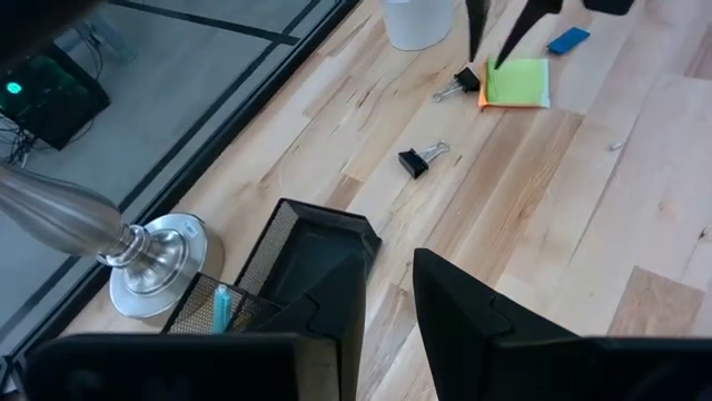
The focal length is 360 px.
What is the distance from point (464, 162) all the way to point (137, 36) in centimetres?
345.9

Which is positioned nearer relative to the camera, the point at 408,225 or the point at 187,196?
the point at 408,225

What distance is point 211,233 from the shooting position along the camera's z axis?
42.9 centimetres

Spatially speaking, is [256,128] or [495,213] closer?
[495,213]

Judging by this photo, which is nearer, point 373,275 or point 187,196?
point 373,275

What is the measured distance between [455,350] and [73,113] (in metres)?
2.989

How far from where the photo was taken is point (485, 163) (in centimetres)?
39.0

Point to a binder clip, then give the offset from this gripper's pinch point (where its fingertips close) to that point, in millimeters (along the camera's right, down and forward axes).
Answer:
(421, 158), offset (60, -70, 298)

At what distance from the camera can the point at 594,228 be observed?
323 millimetres

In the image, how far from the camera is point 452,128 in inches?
16.80

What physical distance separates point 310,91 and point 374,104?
109 millimetres

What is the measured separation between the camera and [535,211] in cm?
34.7

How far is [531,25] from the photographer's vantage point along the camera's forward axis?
32.1 centimetres

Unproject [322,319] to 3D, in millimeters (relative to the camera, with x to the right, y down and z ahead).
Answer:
(-7, 20, 64)

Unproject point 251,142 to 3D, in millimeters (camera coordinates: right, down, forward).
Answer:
(-152, -89, 514)

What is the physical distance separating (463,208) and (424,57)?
250 mm

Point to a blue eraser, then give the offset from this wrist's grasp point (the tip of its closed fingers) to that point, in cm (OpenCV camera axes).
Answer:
(570, 40), offset (25.1, -22.1, 33.1)

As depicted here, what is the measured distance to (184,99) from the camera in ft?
7.427

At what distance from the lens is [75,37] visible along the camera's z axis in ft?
9.114
